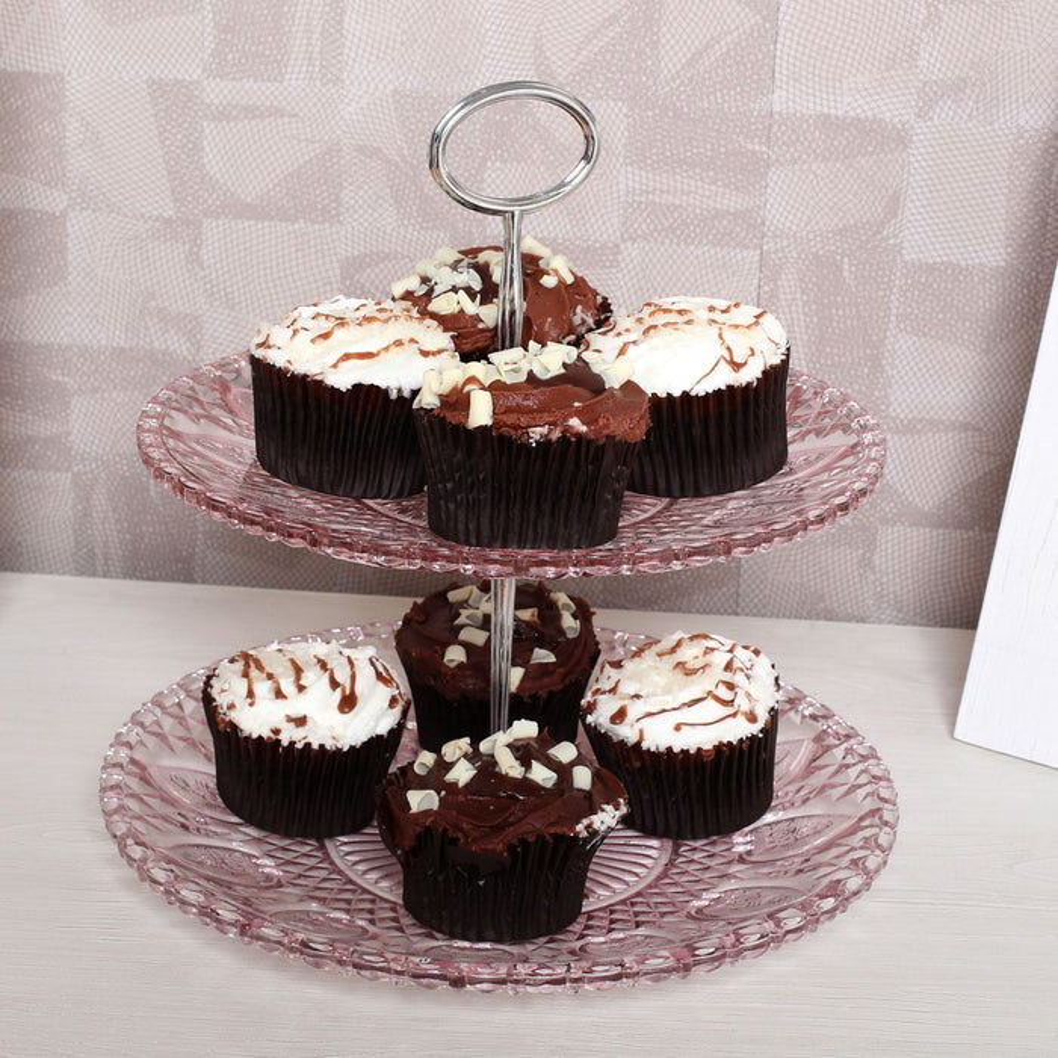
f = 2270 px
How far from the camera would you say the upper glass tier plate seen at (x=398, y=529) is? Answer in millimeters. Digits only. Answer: 746
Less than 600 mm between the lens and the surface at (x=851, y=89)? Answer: no
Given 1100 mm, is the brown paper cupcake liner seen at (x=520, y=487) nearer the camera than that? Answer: yes
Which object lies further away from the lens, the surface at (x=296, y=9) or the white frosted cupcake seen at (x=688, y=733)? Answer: surface at (x=296, y=9)
